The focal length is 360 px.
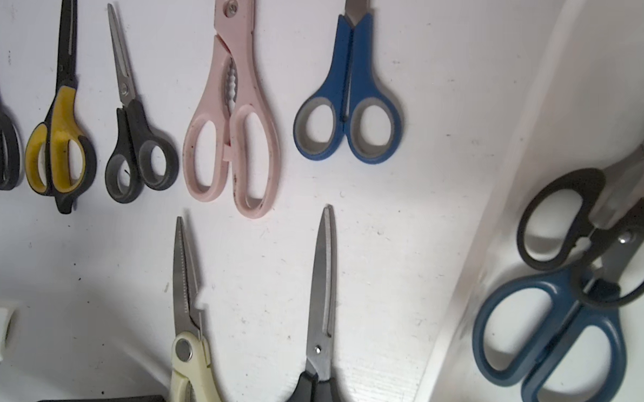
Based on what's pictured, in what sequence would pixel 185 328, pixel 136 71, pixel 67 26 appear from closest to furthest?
pixel 185 328 < pixel 136 71 < pixel 67 26

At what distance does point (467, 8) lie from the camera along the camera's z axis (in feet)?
0.642

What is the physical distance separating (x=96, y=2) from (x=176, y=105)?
0.369ft

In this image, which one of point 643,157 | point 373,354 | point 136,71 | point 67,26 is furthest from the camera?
point 67,26

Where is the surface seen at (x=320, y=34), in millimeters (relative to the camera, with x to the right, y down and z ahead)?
(1, -92, 233)

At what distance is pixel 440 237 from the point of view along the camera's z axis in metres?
0.194

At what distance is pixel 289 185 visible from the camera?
23.7cm

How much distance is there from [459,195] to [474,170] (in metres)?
0.014

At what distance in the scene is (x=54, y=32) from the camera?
1.116 ft

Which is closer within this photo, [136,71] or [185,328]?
[185,328]

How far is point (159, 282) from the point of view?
28.1cm

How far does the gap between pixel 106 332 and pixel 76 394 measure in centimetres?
6.4

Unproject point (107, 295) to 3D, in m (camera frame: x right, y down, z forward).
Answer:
(-0.167, 0.072, 0.304)

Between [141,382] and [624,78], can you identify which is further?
[141,382]

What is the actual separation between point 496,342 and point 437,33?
158mm

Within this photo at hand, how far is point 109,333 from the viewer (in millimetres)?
301

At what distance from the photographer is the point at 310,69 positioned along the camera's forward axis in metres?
0.235

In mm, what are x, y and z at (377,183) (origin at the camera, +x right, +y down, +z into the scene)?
(33, -8, 212)

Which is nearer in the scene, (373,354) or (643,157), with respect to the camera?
(643,157)

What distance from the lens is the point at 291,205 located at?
0.236 m

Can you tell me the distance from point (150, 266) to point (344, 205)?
16.2 centimetres

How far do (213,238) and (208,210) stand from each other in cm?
1.8

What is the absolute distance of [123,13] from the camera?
0.307 metres
